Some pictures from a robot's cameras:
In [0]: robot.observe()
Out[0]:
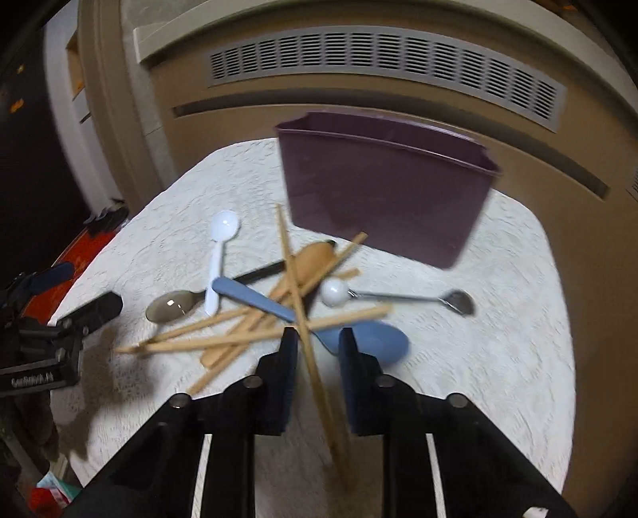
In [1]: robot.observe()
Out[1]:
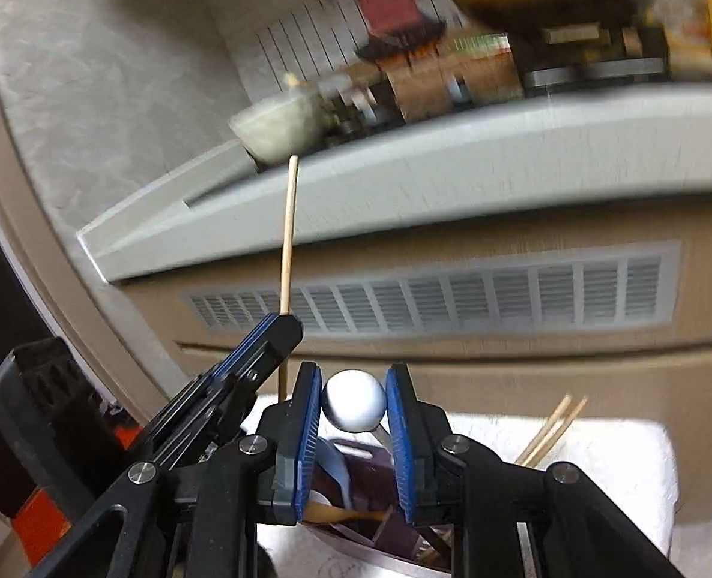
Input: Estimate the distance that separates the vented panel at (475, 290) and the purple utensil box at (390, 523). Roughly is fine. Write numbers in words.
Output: Two hundred nine millimetres
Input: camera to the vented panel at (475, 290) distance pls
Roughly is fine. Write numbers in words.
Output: Three hundred four millimetres
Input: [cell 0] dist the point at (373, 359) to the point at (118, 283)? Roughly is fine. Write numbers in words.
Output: Two hundred eighty-two millimetres
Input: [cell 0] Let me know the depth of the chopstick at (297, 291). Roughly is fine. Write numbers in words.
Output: One hundred eighty-four millimetres
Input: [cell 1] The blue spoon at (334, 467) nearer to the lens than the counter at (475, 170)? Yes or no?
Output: No
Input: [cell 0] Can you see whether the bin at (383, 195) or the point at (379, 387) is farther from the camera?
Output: The bin at (383, 195)
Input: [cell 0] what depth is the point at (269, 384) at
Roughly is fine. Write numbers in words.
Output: Eighty-two millimetres
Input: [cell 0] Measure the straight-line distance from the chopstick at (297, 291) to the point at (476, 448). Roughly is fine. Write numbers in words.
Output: One hundred fifty-six millimetres
